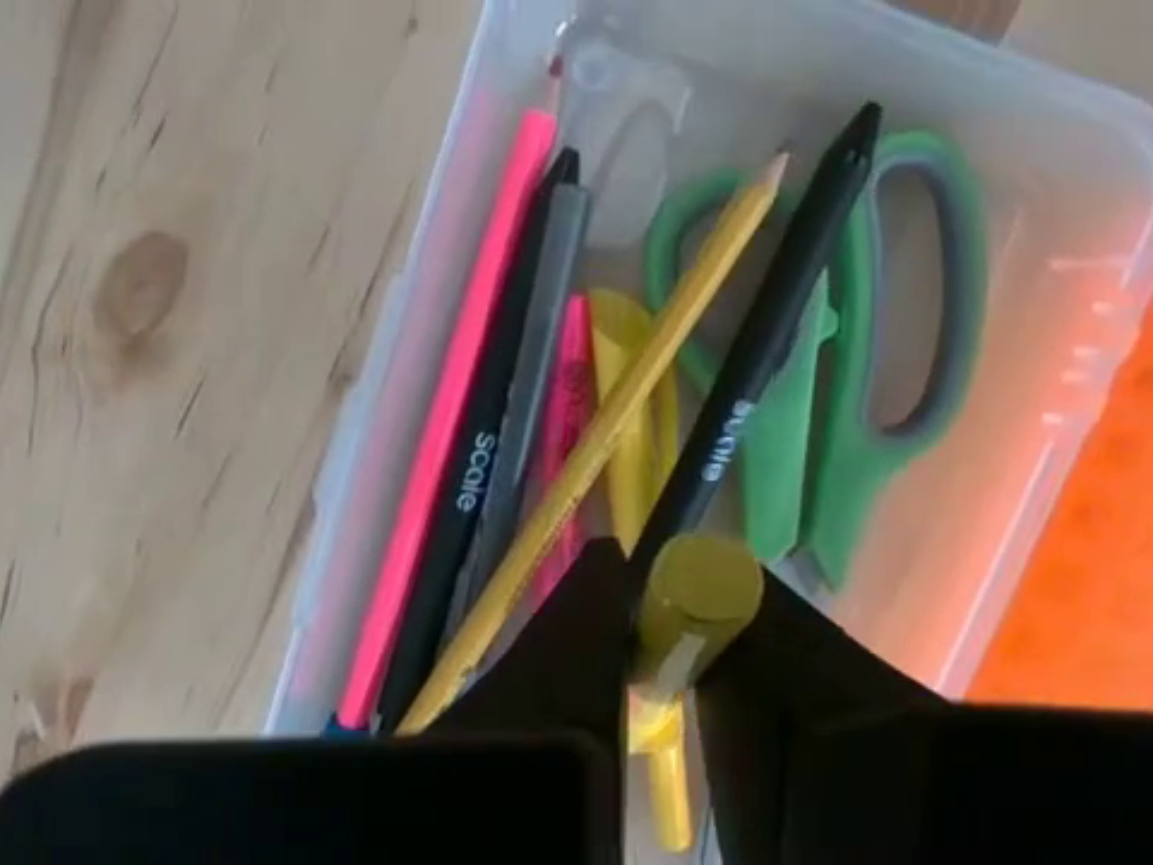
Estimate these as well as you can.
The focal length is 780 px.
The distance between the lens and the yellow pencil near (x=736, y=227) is 16.1 cm.
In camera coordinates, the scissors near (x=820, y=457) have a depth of 17.3 cm.
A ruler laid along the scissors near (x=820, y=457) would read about 9.0 cm.
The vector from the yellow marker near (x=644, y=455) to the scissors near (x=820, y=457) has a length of 4.0 cm.
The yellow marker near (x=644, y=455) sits 17.0 cm from the camera.
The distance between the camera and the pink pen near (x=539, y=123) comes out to 16.4 cm.
